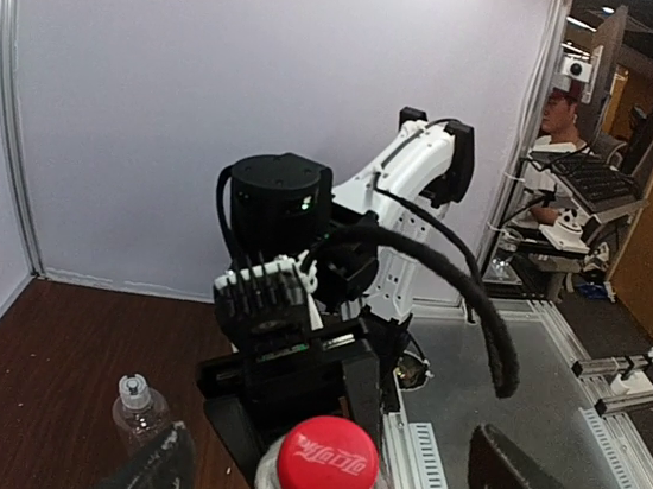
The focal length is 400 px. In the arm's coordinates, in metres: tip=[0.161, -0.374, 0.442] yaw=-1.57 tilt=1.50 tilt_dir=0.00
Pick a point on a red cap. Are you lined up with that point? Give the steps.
Red cap: at (328, 463)
Going straight down, the gripper lands at: (326, 472)
Offset right in the picture ≈ 0.001 m
Offset up in the picture ≈ 0.003 m
Picture right, in the arm's axes = (cos(yaw), sin(yaw)) = (cos(-1.57), sin(-1.57)) = (0.001, -1.000)
Picture up, in the arm's axes = (-sin(yaw), cos(yaw)) = (1.000, 0.001)
Move = offset right * picture right + offset up * picture up = 0.001 * (0.001, -1.000) + 0.003 * (1.000, 0.001) = (0.003, -0.001) m
Goal = tip + move = (0.161, -0.374) + (0.003, -0.001) = (0.164, -0.375) m
Length of the move = sqrt(0.003^2 + (-0.001)^2) = 0.003 m
Lined up (within 0.02 m)? 0.003 < 0.02, so yes
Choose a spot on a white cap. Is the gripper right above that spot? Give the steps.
White cap: at (133, 391)
Going straight down, the gripper lands at: (326, 472)
Offset right in the picture ≈ -0.181 m
Offset up in the picture ≈ 0.189 m
Picture right, in the arm's axes = (cos(yaw), sin(yaw)) = (cos(-1.57), sin(-1.57)) = (0.001, -1.000)
Picture up, in the arm's axes = (-sin(yaw), cos(yaw)) = (1.000, 0.001)
Move = offset right * picture right + offset up * picture up = -0.181 * (0.001, -1.000) + 0.189 * (1.000, 0.001) = (0.189, 0.181) m
Goal = tip + move = (0.161, -0.374) + (0.189, 0.181) = (0.350, -0.193) m
Length of the move = sqrt(0.189^2 + 0.181^2) = 0.262 m
Lined up (within 0.02 m)? 0.262 >= 0.02, so no
